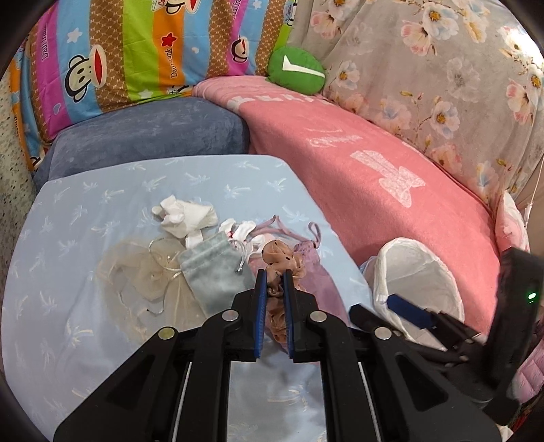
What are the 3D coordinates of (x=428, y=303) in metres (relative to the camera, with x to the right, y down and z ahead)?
(0.369, 0.197, 0.380)

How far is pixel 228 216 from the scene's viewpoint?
34.2cm

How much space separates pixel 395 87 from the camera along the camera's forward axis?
75.1cm

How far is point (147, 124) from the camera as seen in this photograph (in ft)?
1.80

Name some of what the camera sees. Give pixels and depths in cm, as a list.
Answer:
- peach scrunchie (280,258): 14.2 cm
- grey-green velvet pouch (214,272): 22.5 cm
- cream organza bag (153,272): 21.3 cm

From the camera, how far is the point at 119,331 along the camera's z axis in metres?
0.17

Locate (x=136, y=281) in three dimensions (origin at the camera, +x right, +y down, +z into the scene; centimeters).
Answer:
(-17.3, 7.2, 20.7)

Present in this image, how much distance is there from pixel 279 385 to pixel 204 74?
1140 millimetres

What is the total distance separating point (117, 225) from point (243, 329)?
12.46 inches

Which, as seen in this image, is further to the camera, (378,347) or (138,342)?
(138,342)

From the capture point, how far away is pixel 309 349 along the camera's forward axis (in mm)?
64

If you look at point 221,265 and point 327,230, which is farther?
point 327,230

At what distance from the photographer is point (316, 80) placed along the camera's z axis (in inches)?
39.71

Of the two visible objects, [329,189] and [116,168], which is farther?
[329,189]

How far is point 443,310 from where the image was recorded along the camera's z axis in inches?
12.86

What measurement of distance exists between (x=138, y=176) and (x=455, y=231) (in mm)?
807

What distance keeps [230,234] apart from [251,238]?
0.122 ft

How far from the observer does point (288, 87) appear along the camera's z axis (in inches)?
40.15
